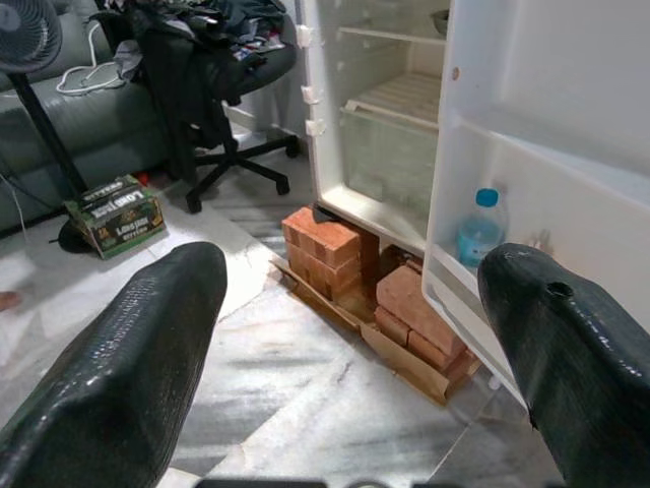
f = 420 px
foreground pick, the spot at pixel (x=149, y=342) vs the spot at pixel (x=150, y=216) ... the spot at pixel (x=149, y=342)
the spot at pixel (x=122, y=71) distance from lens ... 120.8 cm
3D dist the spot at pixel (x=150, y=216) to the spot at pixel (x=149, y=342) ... 137.1 cm
